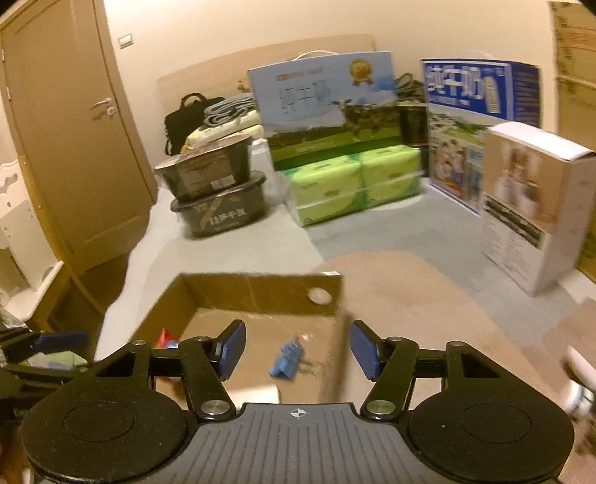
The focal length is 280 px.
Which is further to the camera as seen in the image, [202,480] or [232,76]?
[232,76]

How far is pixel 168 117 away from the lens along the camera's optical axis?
51.20 inches

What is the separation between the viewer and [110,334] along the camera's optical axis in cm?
36.6

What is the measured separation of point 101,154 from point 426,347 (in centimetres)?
186.4

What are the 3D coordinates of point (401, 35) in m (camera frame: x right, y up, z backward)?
(0.591, 1.196, -1.217)

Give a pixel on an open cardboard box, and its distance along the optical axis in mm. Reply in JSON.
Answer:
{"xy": [253, 290], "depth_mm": 327}

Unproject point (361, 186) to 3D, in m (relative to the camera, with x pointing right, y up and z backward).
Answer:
(0.115, 0.102, -0.496)

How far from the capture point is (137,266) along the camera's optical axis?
21.04 inches

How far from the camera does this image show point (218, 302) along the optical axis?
35.5 centimetres

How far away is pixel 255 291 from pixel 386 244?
0.709 ft

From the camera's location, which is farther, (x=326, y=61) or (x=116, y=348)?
(x=326, y=61)

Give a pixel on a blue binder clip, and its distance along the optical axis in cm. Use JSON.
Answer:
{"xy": [286, 361], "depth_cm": 26.3}

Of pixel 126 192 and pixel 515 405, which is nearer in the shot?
pixel 515 405

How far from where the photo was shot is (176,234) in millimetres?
610

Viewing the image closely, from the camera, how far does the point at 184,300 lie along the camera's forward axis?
0.348m

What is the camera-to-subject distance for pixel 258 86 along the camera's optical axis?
432mm

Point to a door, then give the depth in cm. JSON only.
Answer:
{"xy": [72, 129], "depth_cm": 122.4}

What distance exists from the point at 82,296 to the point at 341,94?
4.306ft

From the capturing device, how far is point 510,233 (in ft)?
0.939

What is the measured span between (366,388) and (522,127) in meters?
0.368
